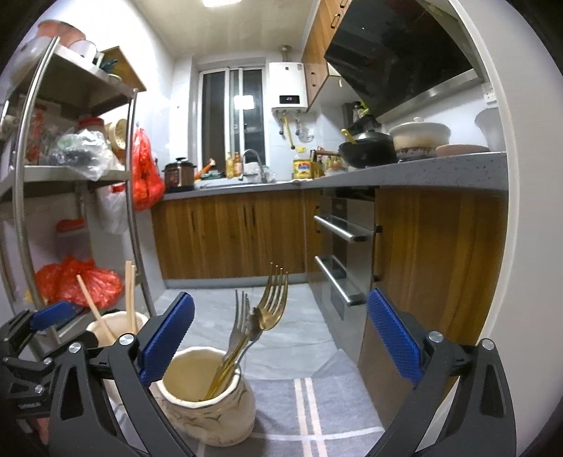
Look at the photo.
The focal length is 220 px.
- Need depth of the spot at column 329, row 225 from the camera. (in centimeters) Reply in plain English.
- The distance between the lens and the spot at column 329, row 225 is 81 centimeters.
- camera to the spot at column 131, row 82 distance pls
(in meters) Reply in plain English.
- Seen from the camera, the spot at column 131, row 82 lies at a depth of 0.64 meters.
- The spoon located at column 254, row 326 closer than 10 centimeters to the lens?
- No
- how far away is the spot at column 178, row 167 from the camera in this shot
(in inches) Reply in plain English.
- In this image, the depth of the spot at column 178, row 167 is roughly 61 inches.
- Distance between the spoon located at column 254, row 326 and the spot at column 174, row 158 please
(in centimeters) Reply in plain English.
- The spoon located at column 254, row 326 and the spot at column 174, row 158 sit about 206 centimeters from each other.
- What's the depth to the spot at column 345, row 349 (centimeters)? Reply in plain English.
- Along the camera's viewing axis, the spot at column 345, row 349 is 78 centimeters out.
